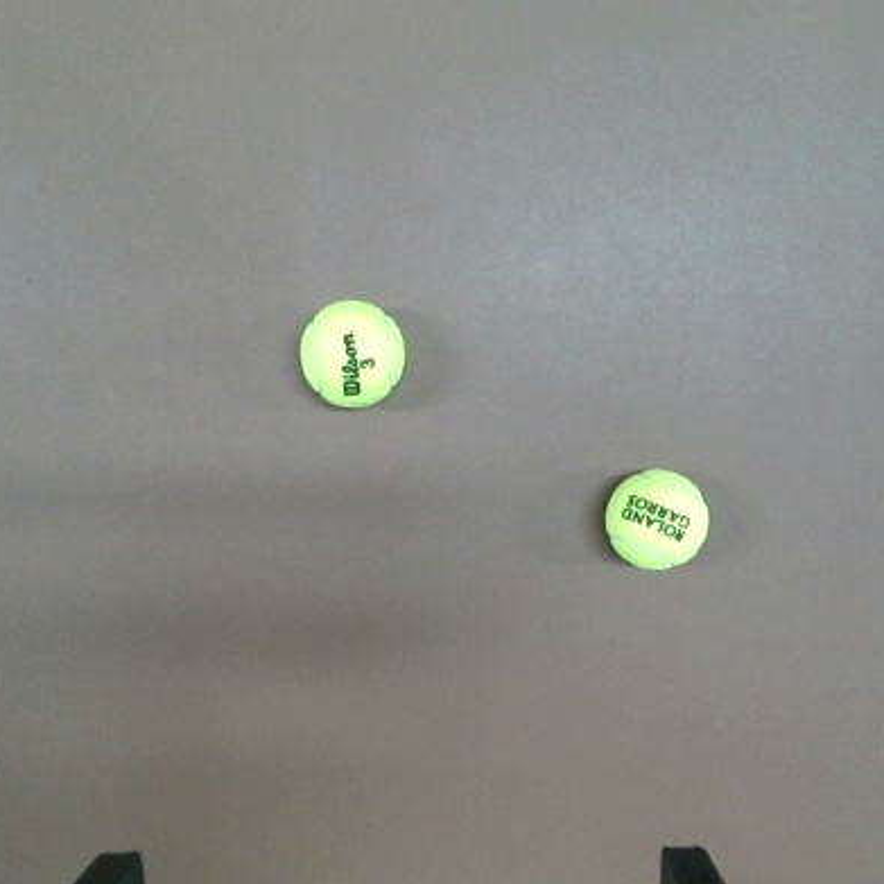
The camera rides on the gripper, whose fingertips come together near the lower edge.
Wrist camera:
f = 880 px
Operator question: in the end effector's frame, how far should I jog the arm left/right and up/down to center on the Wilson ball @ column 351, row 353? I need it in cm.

Left 5.5 centimetres, up 13.5 centimetres.

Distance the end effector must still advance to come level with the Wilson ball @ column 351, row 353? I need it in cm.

40.5 centimetres.

